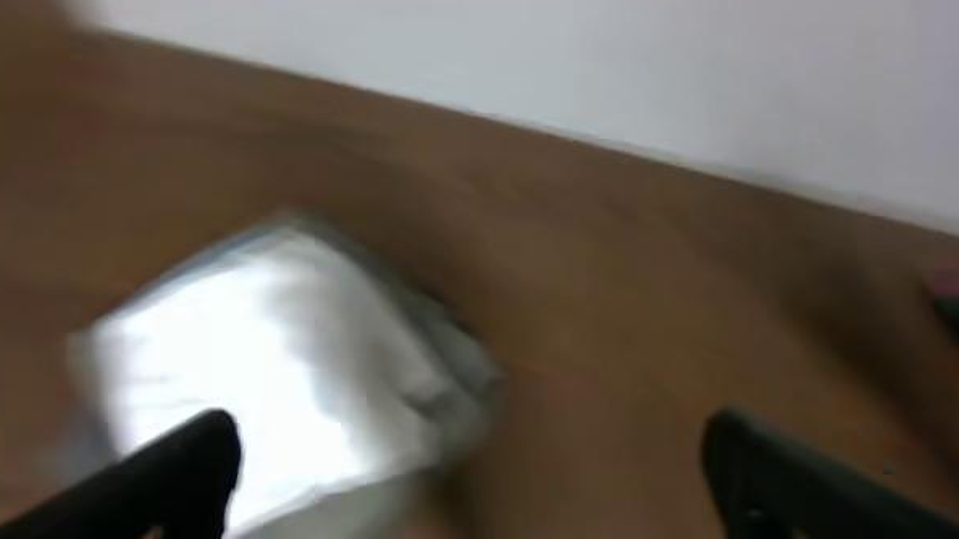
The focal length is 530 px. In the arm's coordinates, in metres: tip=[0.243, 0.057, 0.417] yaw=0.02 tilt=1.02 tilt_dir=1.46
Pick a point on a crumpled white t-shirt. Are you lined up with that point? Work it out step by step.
Crumpled white t-shirt: at (275, 362)
Where the gripper would land, going straight down: (368, 538)
Gap right in the picture ≈ -0.089 m
Gap up in the picture ≈ 0.115 m
Picture right, in the arm's axes = (cos(yaw), sin(yaw)) = (cos(0.02), sin(0.02)) = (1.000, 0.020)
Picture up, in the arm's axes = (-sin(yaw), cos(yaw)) = (-0.020, 1.000)
Move = gap right × picture right + gap up × picture up = -0.089 × (1.000, 0.020) + 0.115 × (-0.020, 1.000) = (-0.091, 0.113) m
Goal = tip + move = (0.243, 0.057) + (-0.091, 0.113) = (0.152, 0.170) m
Distance to move = √((-0.091)² + 0.113²) = 0.145 m
Lined up (within 0.02 m)? 0.145 ≥ 0.02, so no
